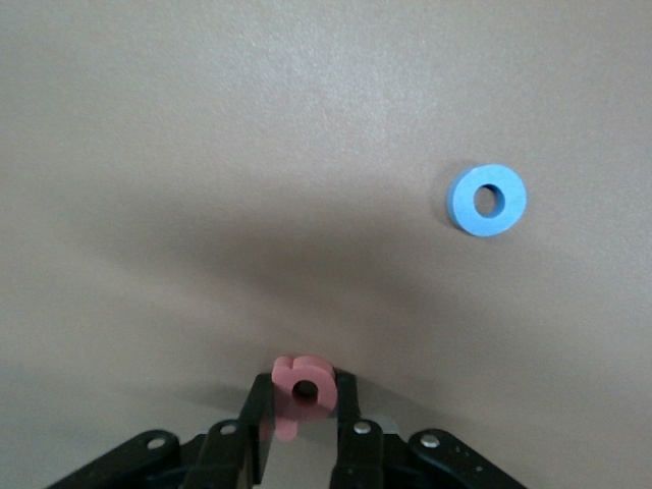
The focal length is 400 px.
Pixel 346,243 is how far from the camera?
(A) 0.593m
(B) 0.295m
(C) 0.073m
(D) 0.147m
(D) 0.147m
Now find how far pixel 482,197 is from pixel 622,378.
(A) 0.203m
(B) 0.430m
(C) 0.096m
(C) 0.096m
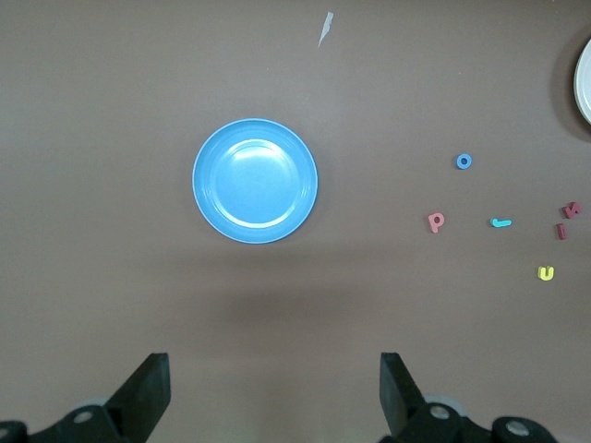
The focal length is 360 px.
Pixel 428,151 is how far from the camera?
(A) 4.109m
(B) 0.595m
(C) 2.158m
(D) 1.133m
(B) 0.595m
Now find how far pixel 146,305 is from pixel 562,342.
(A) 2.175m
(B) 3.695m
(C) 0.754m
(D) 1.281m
(C) 0.754m
